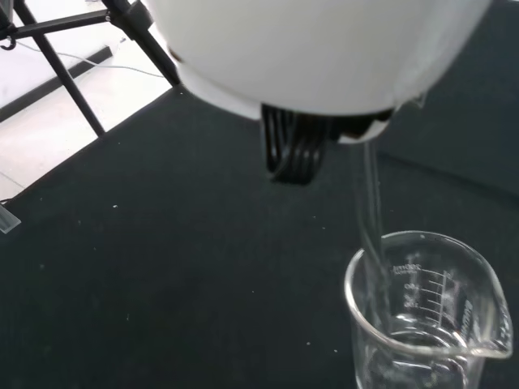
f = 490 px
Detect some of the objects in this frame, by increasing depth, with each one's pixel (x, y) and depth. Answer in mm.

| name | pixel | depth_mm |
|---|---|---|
| glass beaker | [448, 314] | 268 |
| clear plastic piece | [8, 221] | 461 |
| black metal tripod | [135, 19] | 566 |

